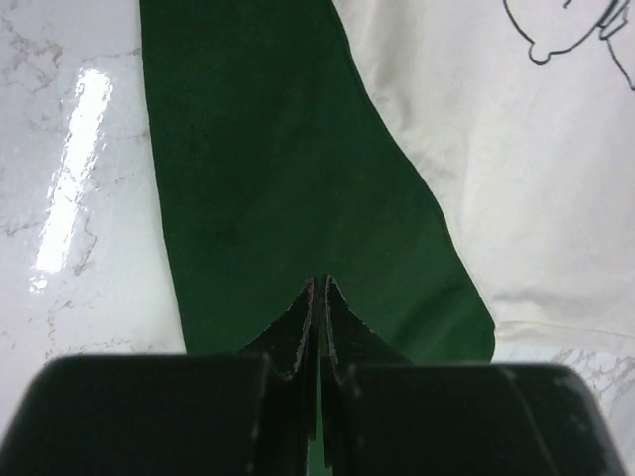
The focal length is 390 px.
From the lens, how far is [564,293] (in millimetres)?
315

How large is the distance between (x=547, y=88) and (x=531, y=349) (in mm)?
208

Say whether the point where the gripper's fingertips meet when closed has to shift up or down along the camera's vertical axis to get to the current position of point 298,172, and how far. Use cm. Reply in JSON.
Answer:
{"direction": "up", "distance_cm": 5.4}

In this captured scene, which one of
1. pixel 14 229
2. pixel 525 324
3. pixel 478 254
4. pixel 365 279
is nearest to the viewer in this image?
pixel 14 229

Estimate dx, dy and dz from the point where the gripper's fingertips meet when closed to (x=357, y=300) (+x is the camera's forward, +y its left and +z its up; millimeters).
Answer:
(92, -23, -19)

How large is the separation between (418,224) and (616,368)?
30.8 cm

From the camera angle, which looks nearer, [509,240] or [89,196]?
[89,196]

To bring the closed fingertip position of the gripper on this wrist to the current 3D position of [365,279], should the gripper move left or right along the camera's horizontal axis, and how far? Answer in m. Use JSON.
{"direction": "right", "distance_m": 0.027}

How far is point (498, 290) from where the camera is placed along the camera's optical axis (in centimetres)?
28.7

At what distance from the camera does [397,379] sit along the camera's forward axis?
3.3 centimetres

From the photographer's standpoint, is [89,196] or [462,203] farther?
[462,203]

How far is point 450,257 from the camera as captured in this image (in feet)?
0.840

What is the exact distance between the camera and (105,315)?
0.639 ft

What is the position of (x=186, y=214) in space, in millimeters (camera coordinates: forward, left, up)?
(190, 67, 12)

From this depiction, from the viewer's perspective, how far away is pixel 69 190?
17.1cm

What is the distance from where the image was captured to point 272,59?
0.593ft

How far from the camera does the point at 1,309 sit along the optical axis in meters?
0.177

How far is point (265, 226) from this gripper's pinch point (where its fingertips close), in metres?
0.069

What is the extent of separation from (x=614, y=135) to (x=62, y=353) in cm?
37.6

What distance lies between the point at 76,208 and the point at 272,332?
0.438ft

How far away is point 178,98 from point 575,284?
12.77 inches

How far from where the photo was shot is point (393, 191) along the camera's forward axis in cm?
22.6

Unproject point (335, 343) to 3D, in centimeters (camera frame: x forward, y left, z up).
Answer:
(8.6, -0.3, -2.3)

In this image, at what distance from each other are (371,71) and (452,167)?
78mm

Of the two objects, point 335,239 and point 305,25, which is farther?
point 335,239

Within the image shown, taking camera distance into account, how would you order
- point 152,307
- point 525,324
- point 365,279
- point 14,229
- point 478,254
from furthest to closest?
point 525,324 > point 478,254 > point 365,279 > point 152,307 > point 14,229

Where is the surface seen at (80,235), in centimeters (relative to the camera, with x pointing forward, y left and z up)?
(17.9, 11.2, 0.2)
